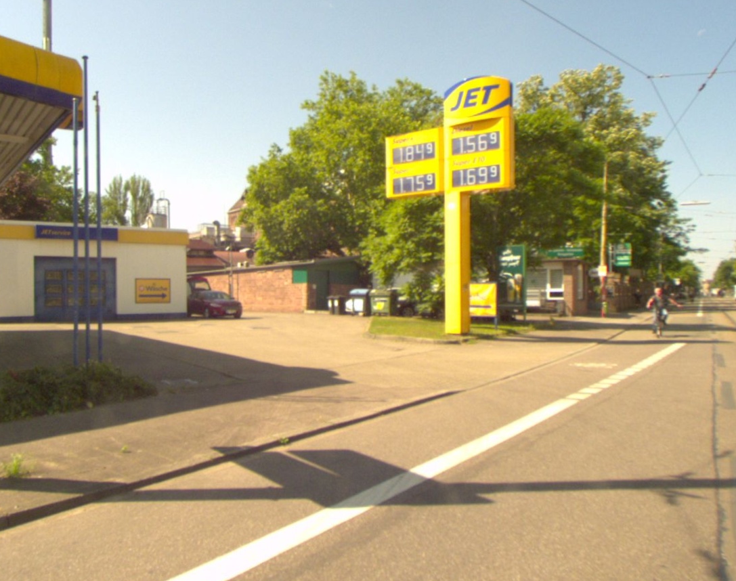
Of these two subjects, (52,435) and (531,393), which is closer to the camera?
(52,435)

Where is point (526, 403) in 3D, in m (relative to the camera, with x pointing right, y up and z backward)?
(2.34, -1.77, -10.14)

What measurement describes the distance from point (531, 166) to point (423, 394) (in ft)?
69.0

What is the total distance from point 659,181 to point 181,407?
70065 mm

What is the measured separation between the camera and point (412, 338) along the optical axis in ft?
62.9

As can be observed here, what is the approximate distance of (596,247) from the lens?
53073mm

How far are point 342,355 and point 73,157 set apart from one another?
376 inches

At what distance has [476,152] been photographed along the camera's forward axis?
64.8 feet

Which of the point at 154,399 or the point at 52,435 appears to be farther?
the point at 154,399

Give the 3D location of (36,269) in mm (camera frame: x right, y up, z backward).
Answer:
(-14990, 952, -25563)

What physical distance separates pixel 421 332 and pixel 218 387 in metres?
11.8

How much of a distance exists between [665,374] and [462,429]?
733 cm

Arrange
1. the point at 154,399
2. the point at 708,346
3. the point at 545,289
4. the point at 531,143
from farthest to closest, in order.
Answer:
1. the point at 545,289
2. the point at 531,143
3. the point at 708,346
4. the point at 154,399

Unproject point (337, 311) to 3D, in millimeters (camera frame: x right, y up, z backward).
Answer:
(-1991, -1144, -34087)

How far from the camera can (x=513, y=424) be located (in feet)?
27.9

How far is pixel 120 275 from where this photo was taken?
28.0 meters

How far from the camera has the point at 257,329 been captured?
24.0m

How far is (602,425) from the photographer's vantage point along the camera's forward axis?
8.46 meters

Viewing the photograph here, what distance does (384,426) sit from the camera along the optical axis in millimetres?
8235

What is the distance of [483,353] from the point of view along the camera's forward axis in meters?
17.6

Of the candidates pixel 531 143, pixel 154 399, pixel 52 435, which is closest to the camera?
pixel 52 435

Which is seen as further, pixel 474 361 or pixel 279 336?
pixel 279 336

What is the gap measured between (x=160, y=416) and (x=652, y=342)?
58.2 feet
